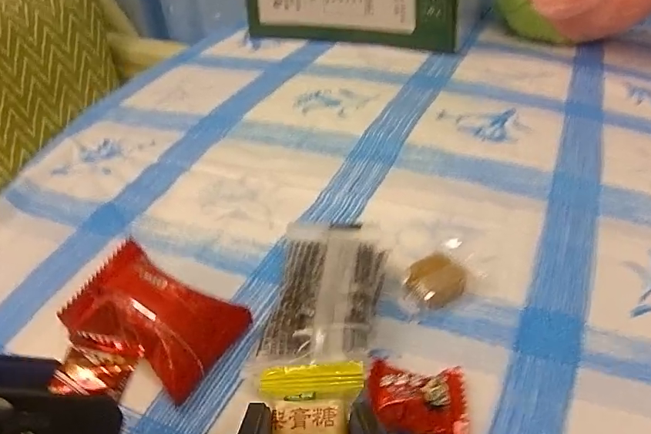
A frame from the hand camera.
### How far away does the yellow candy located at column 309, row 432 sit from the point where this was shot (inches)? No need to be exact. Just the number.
5

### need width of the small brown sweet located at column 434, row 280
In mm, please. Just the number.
30

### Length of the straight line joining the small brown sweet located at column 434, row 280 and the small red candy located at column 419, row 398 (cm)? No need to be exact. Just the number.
7

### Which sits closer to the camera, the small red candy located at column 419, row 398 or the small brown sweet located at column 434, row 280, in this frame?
small red candy

